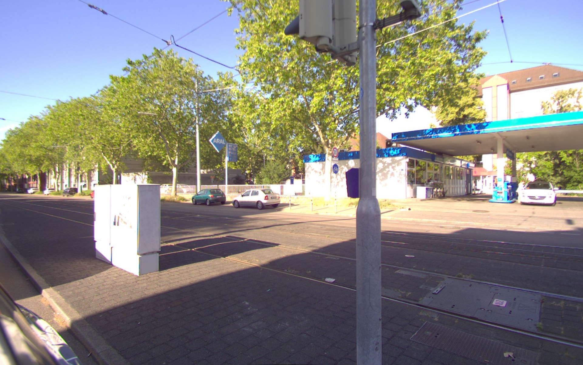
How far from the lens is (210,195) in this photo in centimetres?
2579

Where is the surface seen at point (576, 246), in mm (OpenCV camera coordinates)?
(6406, 1399, 6713)

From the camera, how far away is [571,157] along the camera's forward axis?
35.0 m

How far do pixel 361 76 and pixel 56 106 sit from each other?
6291 cm

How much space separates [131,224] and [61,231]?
7.12 meters

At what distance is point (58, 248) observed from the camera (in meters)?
7.05

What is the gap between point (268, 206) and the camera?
69.6 ft

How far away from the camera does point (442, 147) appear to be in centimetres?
2676

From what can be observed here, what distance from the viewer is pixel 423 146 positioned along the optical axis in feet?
84.8

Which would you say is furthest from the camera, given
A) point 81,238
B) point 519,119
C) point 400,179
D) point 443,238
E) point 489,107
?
point 489,107

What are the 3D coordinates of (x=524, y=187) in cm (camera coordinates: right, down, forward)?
(1536, 40, 1958)

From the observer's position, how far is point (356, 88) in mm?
1857

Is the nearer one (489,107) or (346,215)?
(346,215)

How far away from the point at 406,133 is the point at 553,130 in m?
8.67

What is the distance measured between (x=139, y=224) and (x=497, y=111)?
2319 inches

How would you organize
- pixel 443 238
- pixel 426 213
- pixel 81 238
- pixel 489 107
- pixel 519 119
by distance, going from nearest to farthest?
pixel 443 238
pixel 81 238
pixel 426 213
pixel 519 119
pixel 489 107

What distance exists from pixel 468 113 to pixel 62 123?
2405 inches

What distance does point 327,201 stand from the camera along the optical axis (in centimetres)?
2136

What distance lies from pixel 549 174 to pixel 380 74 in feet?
178

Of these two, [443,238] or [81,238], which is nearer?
[443,238]

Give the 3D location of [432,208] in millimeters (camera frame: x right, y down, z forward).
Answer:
(8609, 1550, 17875)

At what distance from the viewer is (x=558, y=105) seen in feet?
146

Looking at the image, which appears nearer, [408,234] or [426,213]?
[408,234]
